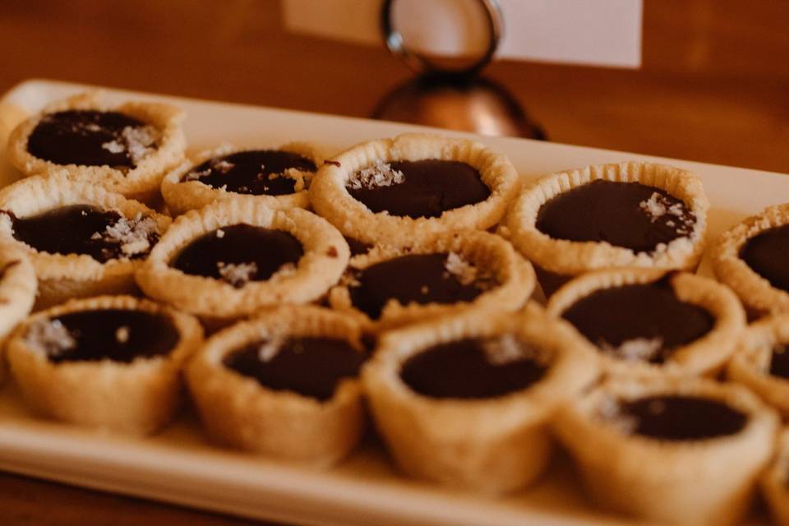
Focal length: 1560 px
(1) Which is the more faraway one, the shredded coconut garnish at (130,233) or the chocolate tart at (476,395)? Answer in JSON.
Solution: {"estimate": "shredded coconut garnish"}
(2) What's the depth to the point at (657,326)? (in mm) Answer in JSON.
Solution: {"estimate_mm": 356}
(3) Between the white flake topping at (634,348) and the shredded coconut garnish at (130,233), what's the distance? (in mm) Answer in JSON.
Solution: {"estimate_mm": 135}
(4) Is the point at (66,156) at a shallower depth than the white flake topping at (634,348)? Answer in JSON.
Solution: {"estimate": false}
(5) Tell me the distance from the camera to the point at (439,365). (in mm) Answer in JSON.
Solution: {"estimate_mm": 339}
